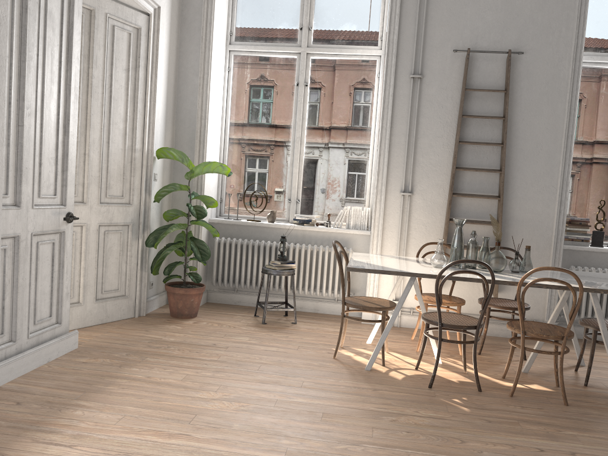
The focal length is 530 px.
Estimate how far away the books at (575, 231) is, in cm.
543.7
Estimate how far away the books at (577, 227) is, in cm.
543.3
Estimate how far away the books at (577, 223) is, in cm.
543.3
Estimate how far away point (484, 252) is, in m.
4.207
